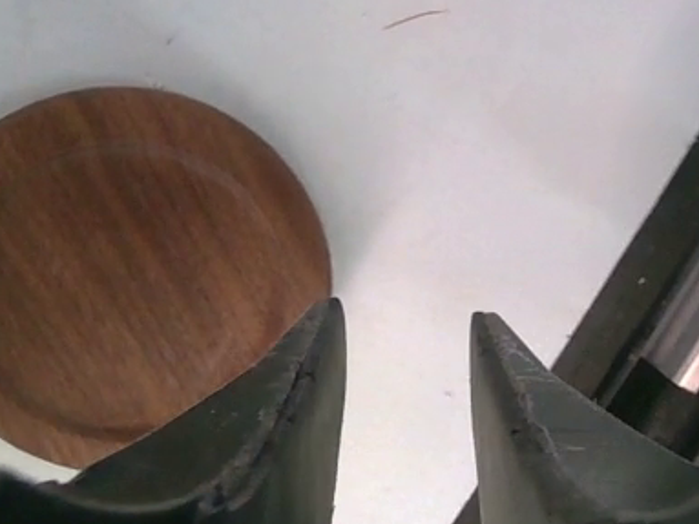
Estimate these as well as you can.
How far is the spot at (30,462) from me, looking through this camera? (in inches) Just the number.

7.6

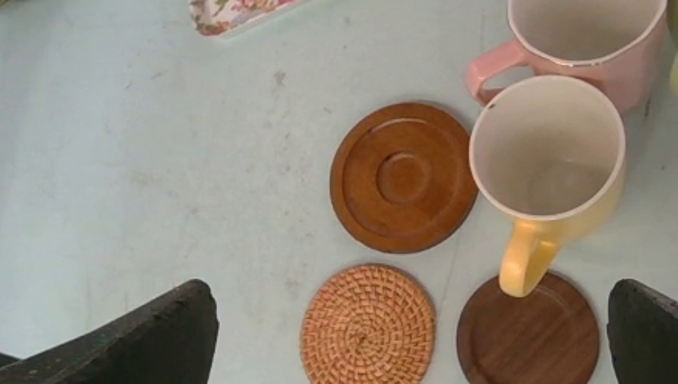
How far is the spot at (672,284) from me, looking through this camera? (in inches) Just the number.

15.1

